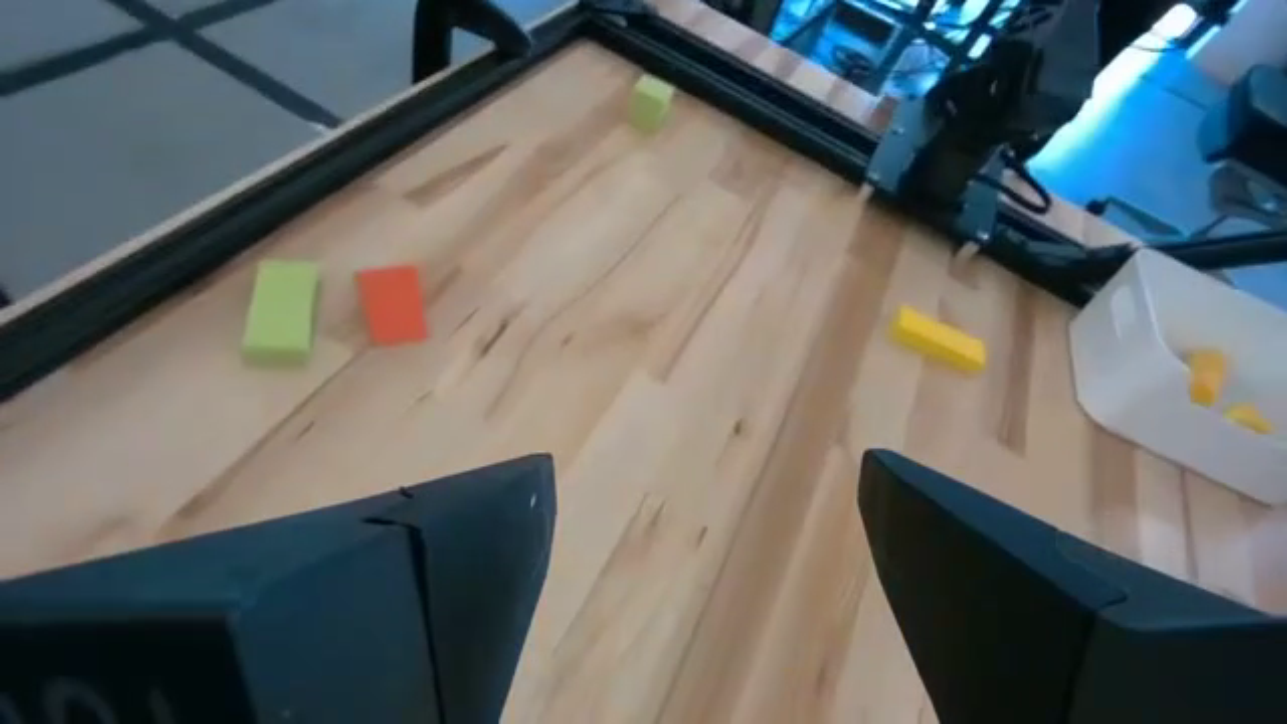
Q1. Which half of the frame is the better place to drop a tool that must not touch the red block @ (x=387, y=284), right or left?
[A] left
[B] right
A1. B

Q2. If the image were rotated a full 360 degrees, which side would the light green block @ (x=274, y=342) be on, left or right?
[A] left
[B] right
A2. A

